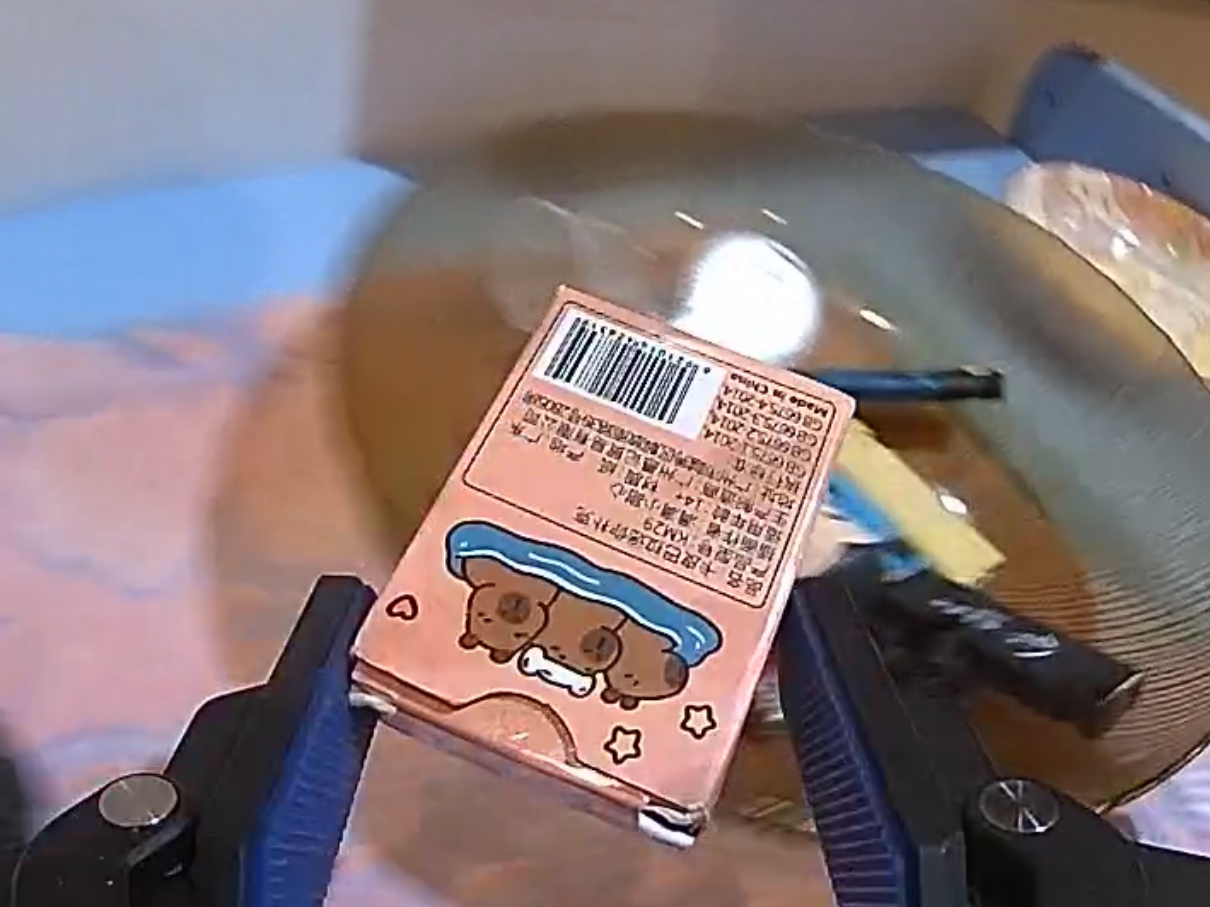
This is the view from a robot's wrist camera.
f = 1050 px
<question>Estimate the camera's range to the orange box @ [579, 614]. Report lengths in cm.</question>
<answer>11.1 cm</answer>
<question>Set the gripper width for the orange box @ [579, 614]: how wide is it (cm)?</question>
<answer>4.1 cm</answer>
